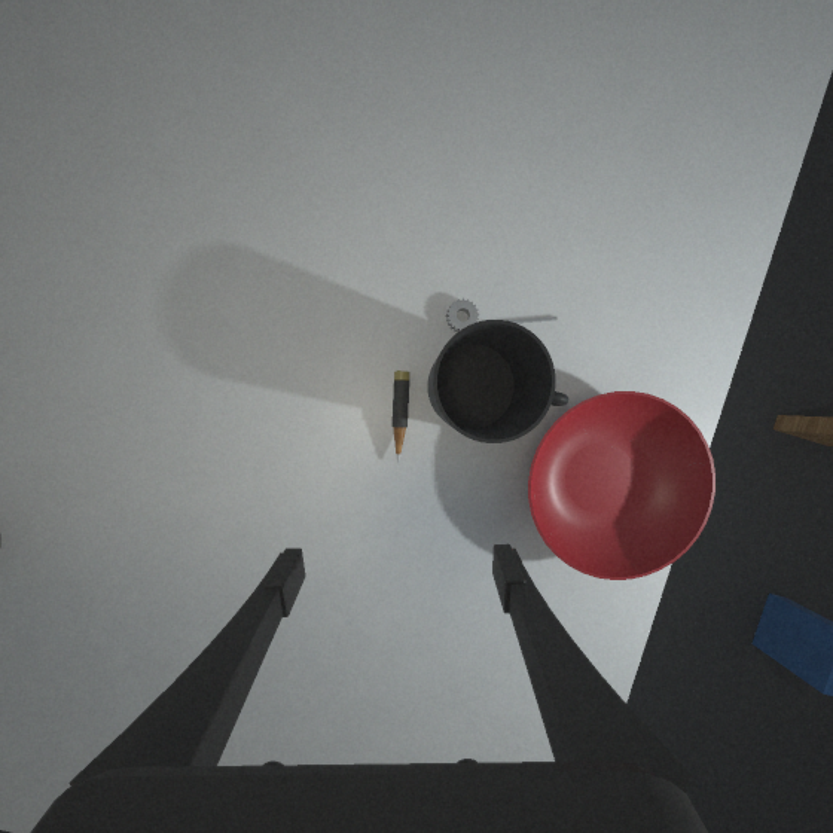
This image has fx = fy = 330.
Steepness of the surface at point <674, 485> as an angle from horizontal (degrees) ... 39 degrees
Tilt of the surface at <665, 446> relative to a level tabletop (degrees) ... 38 degrees
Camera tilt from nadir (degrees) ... 4 degrees
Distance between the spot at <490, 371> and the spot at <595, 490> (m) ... 0.175 m
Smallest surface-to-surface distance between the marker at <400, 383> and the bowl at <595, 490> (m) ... 0.128 m
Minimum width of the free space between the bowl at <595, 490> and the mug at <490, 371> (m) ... 0.012 m
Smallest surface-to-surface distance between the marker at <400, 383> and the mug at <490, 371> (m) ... 0.019 m
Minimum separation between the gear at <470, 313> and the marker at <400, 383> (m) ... 0.064 m
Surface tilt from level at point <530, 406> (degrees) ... 89 degrees
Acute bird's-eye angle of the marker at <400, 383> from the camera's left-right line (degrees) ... 87 degrees
